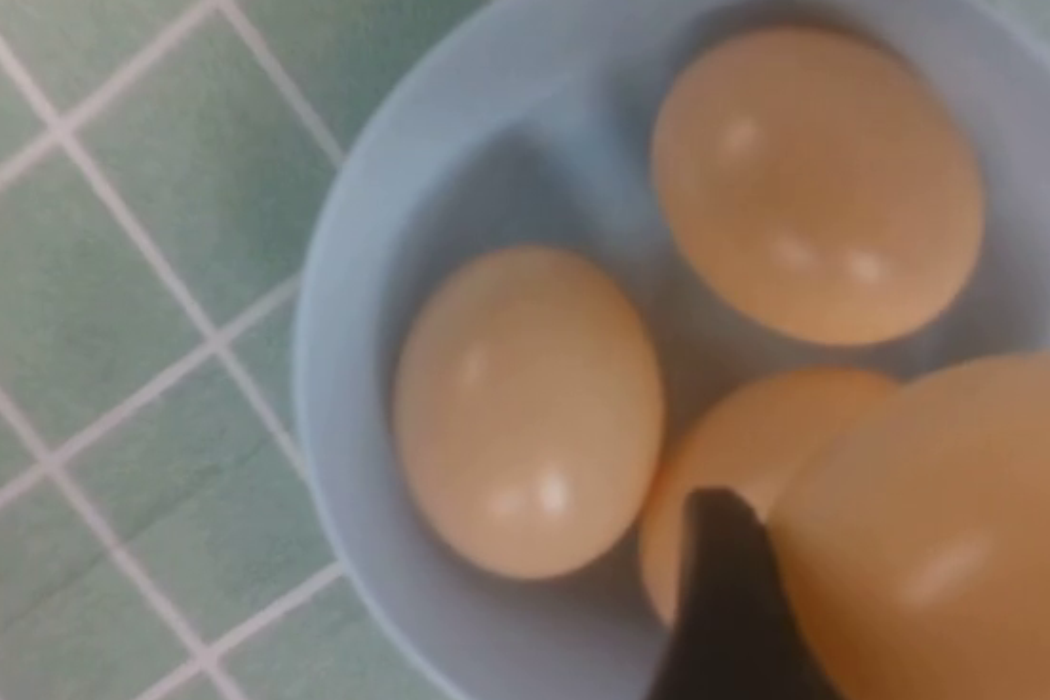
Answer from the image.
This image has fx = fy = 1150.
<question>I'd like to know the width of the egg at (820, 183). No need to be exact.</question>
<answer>4 cm</answer>
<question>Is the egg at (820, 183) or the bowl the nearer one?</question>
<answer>the egg</answer>
